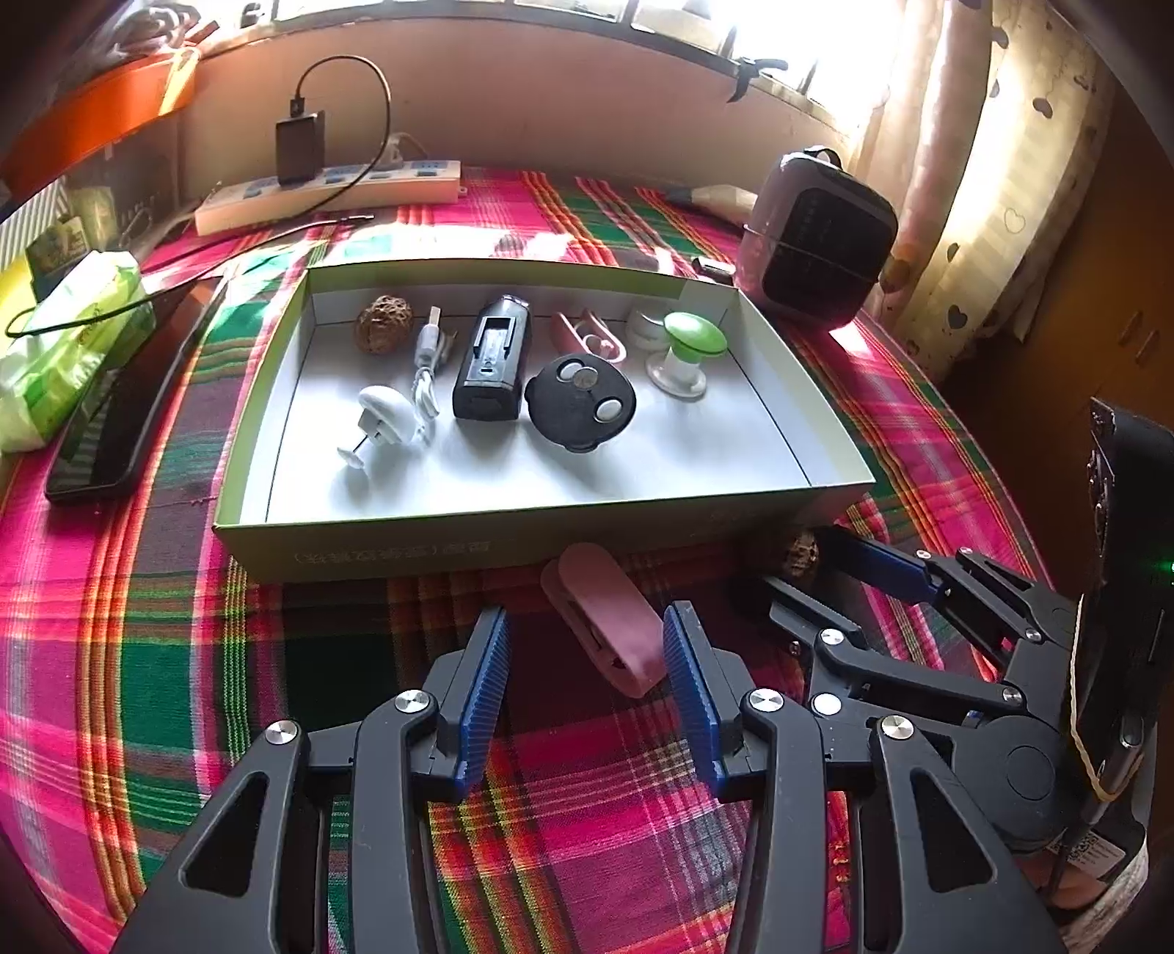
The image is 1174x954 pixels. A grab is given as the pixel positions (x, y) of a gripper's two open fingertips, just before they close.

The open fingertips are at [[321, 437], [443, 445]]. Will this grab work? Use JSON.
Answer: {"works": true}

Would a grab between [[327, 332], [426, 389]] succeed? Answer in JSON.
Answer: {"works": false, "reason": "misses"}

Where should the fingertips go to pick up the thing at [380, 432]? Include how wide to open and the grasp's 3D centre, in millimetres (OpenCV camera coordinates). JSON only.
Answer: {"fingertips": [[329, 400], [452, 487]], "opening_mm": 71, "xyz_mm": [-77, -22, 158]}

